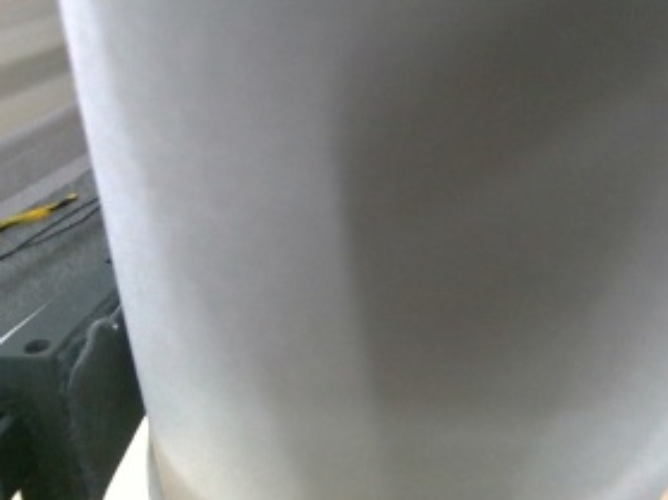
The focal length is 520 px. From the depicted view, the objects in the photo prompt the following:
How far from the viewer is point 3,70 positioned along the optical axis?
52.33 inches

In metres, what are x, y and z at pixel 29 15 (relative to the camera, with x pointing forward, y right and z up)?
(1.318, -0.786, 0.607)

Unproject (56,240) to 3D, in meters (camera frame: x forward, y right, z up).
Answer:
(1.434, -0.769, 0.027)

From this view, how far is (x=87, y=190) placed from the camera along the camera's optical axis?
5.272ft

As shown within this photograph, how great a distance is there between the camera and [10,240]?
141.3 cm

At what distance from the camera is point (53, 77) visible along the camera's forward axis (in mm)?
1491

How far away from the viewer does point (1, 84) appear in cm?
133.9

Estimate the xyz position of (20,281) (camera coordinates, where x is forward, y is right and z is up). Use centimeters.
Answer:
(131.5, -79.5, -7.9)

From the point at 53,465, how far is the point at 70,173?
182.1 centimetres

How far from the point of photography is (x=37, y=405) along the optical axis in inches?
2.70

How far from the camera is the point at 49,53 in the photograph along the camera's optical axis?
4.703 ft

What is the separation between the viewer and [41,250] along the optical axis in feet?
4.591

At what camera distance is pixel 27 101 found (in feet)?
4.739
